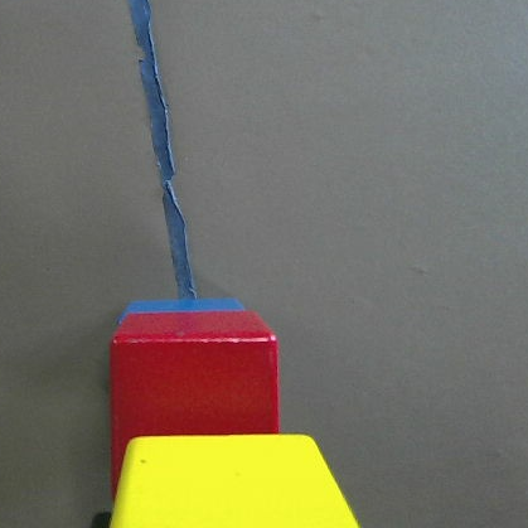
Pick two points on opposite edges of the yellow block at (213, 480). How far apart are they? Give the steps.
Actual span ≈ 5.0 cm
Edges: (120, 480), (335, 480)
Span in the image = 335 - 120 = 215 px
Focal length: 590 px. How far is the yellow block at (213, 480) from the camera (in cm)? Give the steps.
Depth = focal length · actual span / span in the image = 590 · 5.0 / 215 = 13.7 cm
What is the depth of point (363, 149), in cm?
27.1
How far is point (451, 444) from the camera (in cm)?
27.1
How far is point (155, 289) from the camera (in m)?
0.269
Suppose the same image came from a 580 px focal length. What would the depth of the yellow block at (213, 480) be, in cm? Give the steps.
Depth = focal length · actual span / span in the image = 580 · 5.0 / 215 = 13.5 cm
